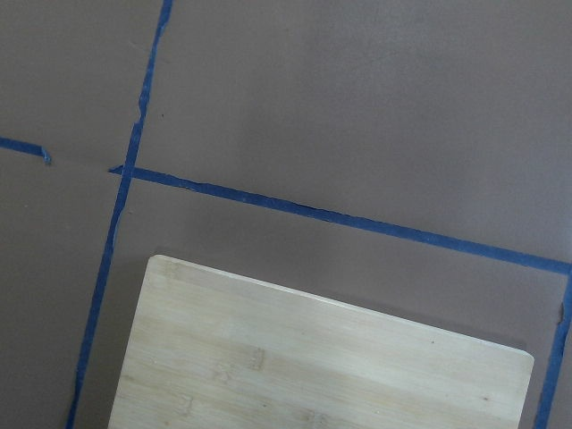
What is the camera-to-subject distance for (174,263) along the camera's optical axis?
371 millimetres

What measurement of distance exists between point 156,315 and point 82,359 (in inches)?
3.60

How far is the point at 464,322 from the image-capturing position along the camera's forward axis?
35.6 centimetres

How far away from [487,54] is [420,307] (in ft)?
0.755

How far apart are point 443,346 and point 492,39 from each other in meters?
0.270

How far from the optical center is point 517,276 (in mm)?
353

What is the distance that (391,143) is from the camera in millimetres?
368

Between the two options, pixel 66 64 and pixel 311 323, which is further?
pixel 66 64

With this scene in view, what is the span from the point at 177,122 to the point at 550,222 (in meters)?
0.343

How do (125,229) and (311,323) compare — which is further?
(125,229)

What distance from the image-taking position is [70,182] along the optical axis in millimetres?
396

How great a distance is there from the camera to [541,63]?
0.359 m

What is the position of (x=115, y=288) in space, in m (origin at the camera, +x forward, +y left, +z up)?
(0.387, 0.161, -0.070)

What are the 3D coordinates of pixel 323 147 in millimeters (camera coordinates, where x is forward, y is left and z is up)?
(374, -33, 60)

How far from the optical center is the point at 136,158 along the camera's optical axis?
39.0 cm

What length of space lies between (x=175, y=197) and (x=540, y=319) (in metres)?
0.337

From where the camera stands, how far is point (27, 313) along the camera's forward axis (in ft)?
1.296

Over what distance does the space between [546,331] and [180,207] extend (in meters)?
0.337

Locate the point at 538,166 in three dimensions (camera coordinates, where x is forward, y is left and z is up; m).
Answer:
(0.355, -0.216, 0.040)

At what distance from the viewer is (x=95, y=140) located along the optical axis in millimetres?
395
